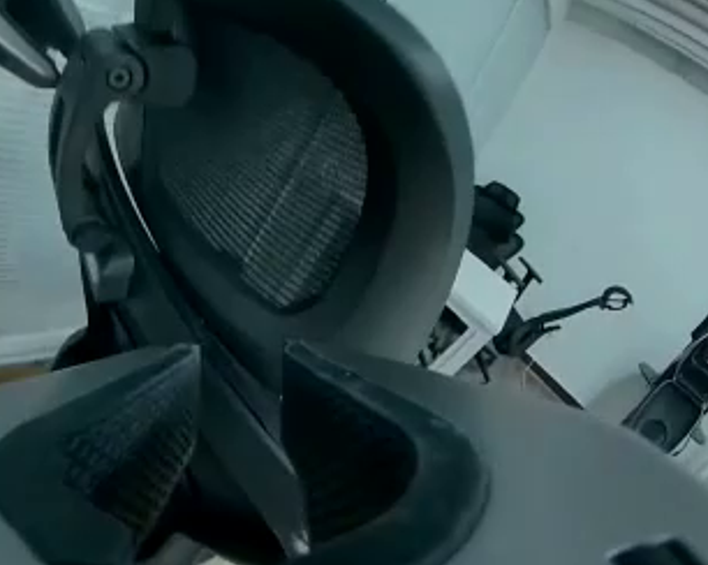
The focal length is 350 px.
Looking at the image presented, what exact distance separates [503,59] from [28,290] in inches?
104.35

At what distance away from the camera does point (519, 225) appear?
282.6 cm

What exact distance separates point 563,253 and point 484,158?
100.0 cm

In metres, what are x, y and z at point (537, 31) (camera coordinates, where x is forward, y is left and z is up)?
(2.131, -1.484, 1.680)

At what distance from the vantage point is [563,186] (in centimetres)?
272.0

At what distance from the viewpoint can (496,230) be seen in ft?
8.225

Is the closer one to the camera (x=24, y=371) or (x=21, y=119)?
(x=21, y=119)

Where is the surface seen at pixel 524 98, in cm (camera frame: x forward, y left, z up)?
(265.3, -149.8, 140.1)

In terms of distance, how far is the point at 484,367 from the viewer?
2.589m

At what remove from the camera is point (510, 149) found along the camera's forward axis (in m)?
2.823

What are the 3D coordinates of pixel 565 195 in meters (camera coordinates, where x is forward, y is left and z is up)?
(2.731, -1.726, 0.588)

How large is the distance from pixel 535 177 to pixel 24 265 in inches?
129.23

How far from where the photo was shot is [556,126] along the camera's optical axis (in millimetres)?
2621

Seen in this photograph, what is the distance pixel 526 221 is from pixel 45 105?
10.497 feet

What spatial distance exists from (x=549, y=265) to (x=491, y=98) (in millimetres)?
1434

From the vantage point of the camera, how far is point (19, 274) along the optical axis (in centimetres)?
68.6

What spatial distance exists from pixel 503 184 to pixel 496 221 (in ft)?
1.992

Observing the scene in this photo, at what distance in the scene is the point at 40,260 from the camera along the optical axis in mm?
711

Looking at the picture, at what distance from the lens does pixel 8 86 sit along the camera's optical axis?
0.361 m
